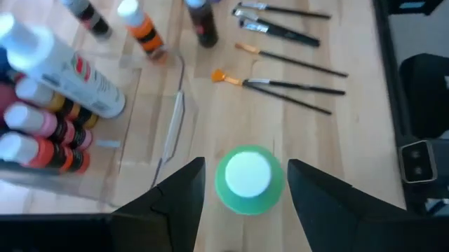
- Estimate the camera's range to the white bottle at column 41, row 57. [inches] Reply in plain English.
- As far as I can tell, the white bottle at column 41, row 57 is 8.5 inches from the camera.
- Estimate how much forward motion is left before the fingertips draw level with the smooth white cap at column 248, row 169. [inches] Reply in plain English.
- The forward offset of the smooth white cap at column 248, row 169 from the gripper's fingertips along the tool axis is 0.9 inches.
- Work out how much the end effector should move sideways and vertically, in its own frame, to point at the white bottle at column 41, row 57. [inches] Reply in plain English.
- To line the gripper up with the white bottle at column 41, row 57 in its own frame, it should move 7.4 inches to the left and 1.8 inches up.
